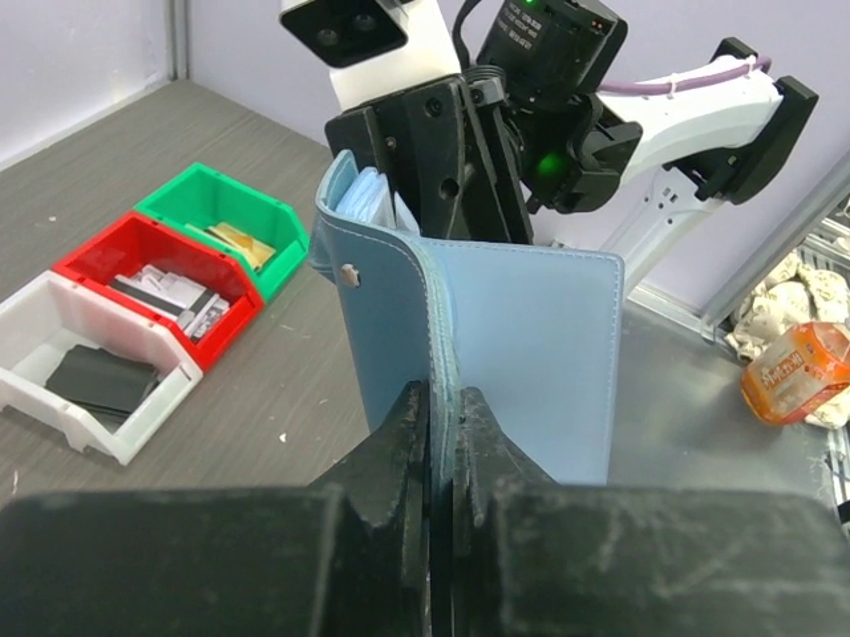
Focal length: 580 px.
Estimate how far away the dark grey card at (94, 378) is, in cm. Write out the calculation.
Physical span ≈ 9.0 cm
Endpoints: (58, 366), (144, 395)
Apparent span = sqrt((144 - 58)^2 + (395 - 366)^2) = 91 px
Distance = focal length * physical span / apparent span = 580 * 9.0 / 91 = 57.4 cm
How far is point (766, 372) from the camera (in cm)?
84.2
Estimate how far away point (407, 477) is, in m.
0.084
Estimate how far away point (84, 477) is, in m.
0.536
